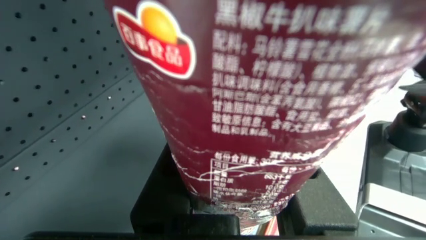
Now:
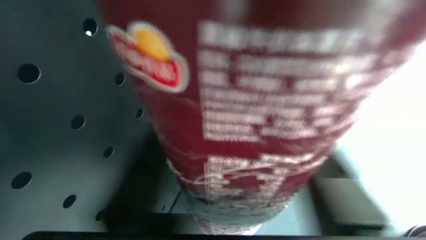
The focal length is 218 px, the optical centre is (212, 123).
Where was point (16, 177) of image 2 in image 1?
[65, 48]
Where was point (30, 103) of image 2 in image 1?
[72, 29]
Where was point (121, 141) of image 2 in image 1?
[95, 56]
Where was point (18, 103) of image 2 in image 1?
[70, 28]
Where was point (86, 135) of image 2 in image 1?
[84, 46]
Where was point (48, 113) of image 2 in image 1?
[76, 34]
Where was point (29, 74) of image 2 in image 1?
[74, 22]
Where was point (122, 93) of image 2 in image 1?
[98, 38]
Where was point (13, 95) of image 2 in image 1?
[70, 26]
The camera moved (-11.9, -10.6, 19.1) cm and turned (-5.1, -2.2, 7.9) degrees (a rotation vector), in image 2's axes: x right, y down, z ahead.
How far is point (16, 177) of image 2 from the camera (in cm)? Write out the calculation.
Match in image 1: (65, 48)
Lens distortion: small
Corrected for the turn = (65, 48) rotated by (5.1, 2.2, -7.9) degrees = (62, 49)
Shift in y = 49 - 177 = -128 px
Pixels from centre = 49 - 123 = -74 px
Depth = (focal length * move down - pixels from centre * move ahead) / shift = (218 * (-10.6) - (-74) * 19.1) / (-128) = (-2310.8 - (-1413.4)) / (-128) = -897.4 / (-128) = 7.0 cm
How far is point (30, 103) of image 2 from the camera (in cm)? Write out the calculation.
Match in image 1: (72, 29)
Lens distortion: small
Corrected for the turn = (72, 29) rotated by (5.1, 2.2, -7.9) degrees = (65, 28)
Shift in y = 28 - 103 = -75 px
Pixels from centre = 28 - 123 = -95 px
Depth = (focal length * move down - pixels from centre * move ahead) / shift = (218 * (-10.6) - (-95) * 19.1) / (-75) = (-2310.8 - (-1814.5)) / (-75) = -496.3 / (-75) = 6.6 cm
